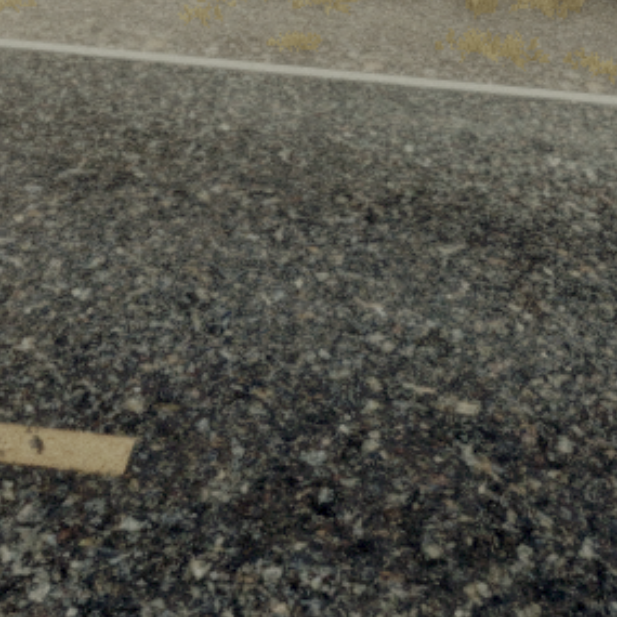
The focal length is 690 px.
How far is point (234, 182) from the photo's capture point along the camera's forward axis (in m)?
4.50

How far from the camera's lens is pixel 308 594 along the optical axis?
2858mm

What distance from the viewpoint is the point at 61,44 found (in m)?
5.84

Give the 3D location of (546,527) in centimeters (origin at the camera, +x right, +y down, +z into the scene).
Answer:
(100, 89, 301)

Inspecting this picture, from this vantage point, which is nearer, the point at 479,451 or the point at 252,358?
the point at 479,451

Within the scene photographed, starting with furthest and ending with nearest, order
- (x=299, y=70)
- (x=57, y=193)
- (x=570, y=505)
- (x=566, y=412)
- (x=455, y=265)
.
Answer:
(x=299, y=70) → (x=57, y=193) → (x=455, y=265) → (x=566, y=412) → (x=570, y=505)

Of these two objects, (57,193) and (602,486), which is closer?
(602,486)

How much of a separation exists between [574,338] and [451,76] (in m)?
3.10

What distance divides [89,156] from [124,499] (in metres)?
2.50

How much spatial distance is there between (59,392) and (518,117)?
379cm

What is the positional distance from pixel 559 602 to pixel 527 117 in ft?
11.8

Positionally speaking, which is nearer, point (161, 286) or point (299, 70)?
point (161, 286)

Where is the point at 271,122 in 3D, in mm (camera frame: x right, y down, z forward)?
(-268, -1404, 5019)

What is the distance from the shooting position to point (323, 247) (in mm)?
4089

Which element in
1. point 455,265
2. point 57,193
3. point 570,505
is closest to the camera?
point 570,505

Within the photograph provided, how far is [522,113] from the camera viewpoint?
521 centimetres

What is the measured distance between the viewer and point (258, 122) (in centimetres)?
501

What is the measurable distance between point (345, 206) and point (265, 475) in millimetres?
1861

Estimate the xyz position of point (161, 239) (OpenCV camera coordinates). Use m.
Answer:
(-0.86, -0.43, 4.12)

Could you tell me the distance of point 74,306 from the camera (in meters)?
3.78

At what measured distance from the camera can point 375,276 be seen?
3945 mm

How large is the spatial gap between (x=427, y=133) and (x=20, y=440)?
3318 millimetres

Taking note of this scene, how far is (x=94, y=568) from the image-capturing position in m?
2.92
